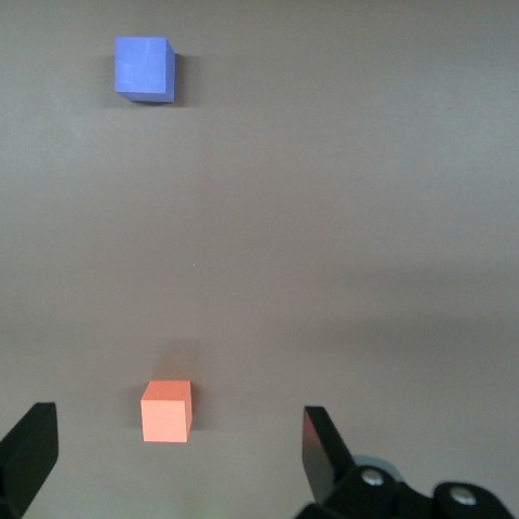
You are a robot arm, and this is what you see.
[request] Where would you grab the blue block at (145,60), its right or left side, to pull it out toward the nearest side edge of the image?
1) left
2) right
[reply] 1
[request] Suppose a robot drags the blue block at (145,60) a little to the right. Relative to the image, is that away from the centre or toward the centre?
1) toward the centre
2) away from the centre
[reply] 1
